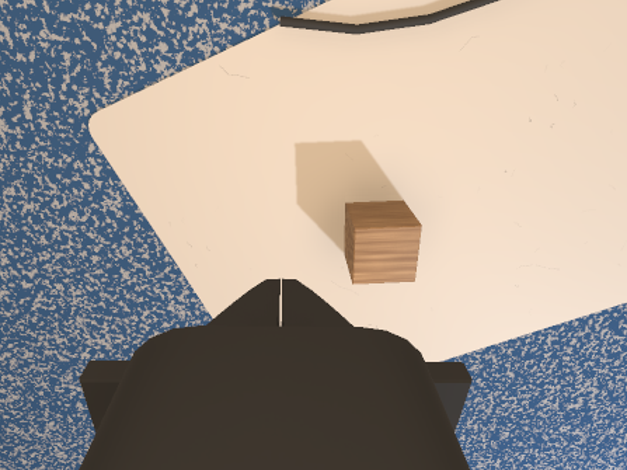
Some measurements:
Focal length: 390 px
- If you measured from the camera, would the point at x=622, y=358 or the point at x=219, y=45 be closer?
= point at x=219, y=45
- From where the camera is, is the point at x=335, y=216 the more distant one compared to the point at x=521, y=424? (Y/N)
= N
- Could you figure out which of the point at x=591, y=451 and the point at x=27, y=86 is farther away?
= point at x=591, y=451
